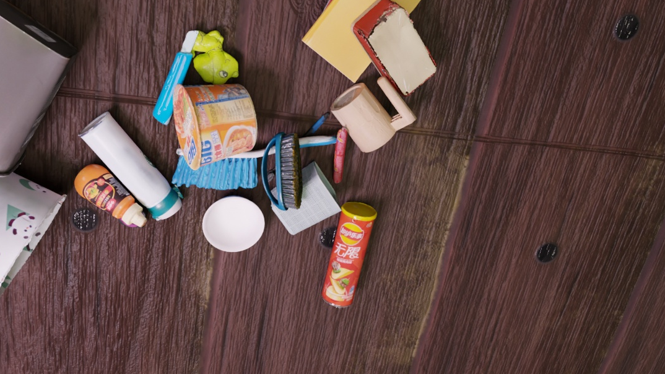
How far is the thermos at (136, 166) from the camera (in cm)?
105.4
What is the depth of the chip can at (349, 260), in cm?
117.4
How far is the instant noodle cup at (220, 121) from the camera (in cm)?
99.5
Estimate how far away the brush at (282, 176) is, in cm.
103.3
